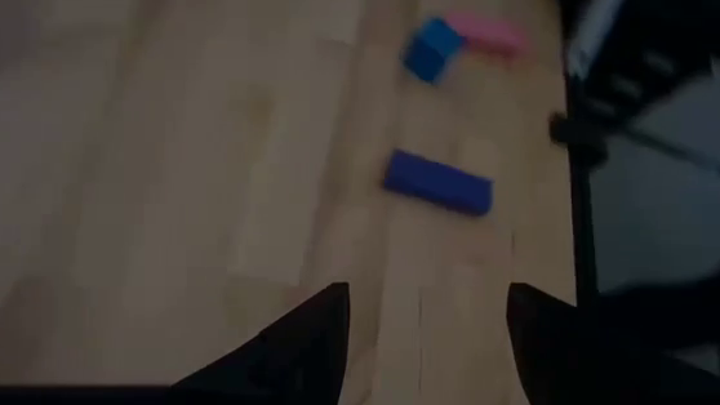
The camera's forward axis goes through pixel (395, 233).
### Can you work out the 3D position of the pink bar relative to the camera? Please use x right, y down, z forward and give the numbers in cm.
8.2, -16.9, 35.4

